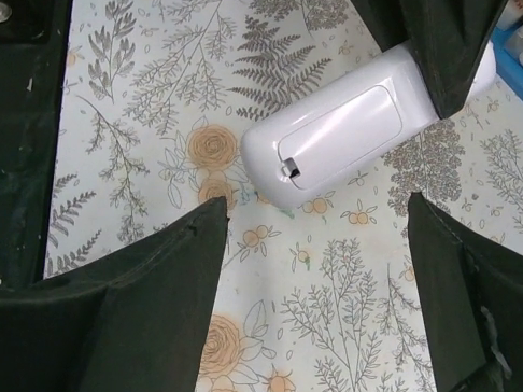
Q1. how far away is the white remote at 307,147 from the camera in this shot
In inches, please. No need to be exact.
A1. 8

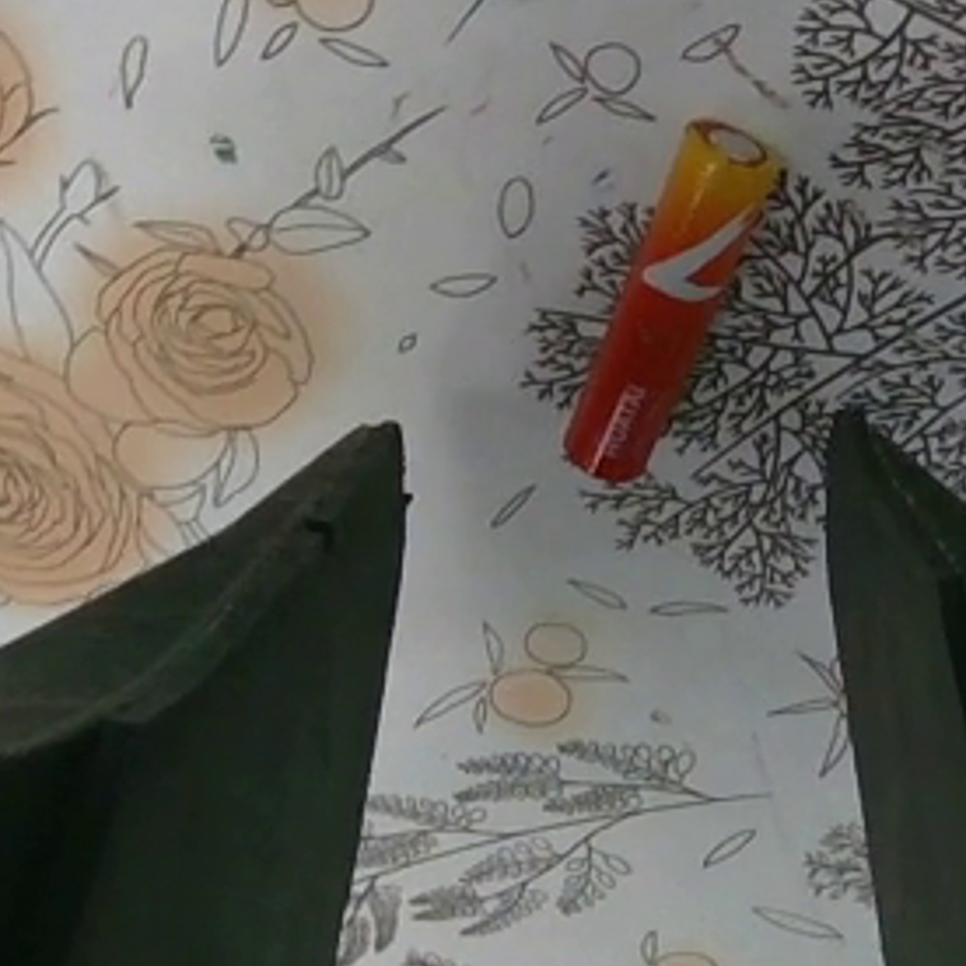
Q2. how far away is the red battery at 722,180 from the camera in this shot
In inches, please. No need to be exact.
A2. 5

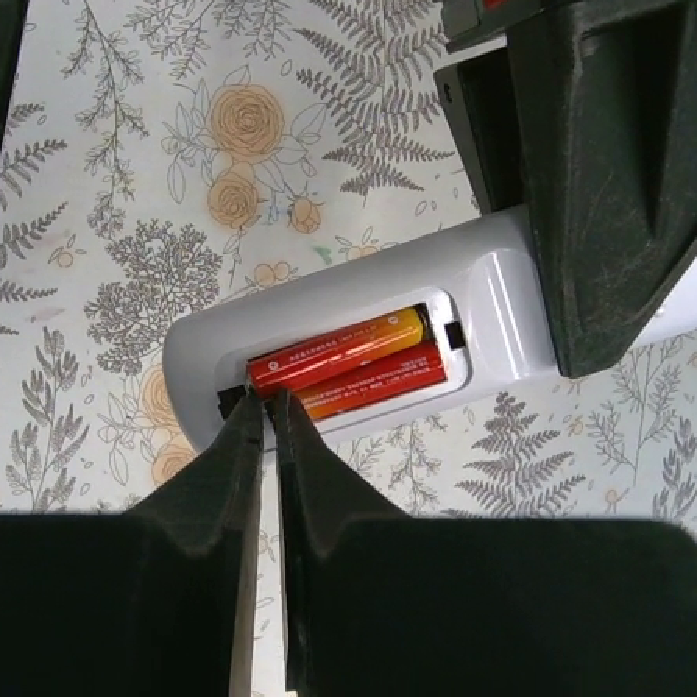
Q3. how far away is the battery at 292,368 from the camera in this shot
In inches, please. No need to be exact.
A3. 6

